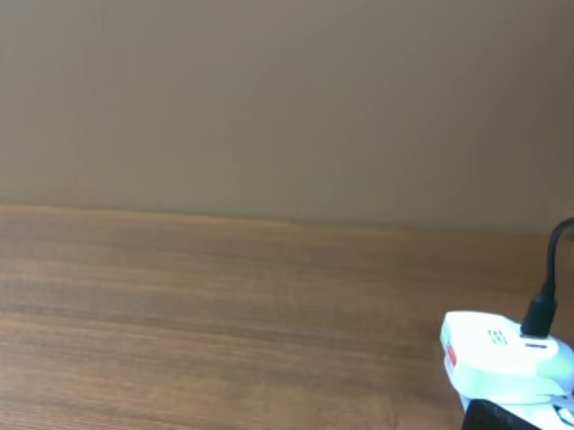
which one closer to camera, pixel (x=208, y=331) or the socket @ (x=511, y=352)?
The socket @ (x=511, y=352)
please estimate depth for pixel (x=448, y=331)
About 41.2 cm
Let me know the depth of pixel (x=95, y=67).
About 56.7 cm
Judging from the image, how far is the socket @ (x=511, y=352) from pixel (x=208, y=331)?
About 21.5 cm
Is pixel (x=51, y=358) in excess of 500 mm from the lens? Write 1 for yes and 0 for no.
0
